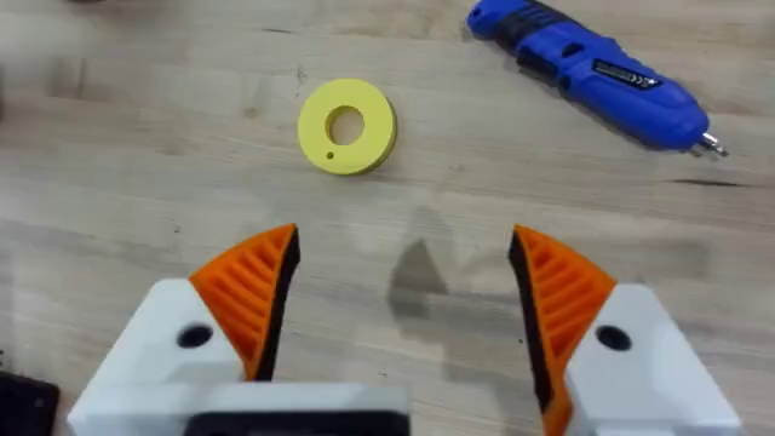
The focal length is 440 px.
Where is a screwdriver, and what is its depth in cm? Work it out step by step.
Position in the image: (577, 58)
Endpoints: (586, 105), (620, 47)
Size in pixels = sqrt((620 - 586)**2 + (105 - 47)**2) = 67 px
Physical size ~ 5.1 cm
Depth = focal length * physical size / size in pixels = 440 * 5.1 / 67 = 33.5 cm
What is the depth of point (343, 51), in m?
0.43
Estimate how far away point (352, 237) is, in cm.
40.4
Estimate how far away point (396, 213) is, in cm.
40.0
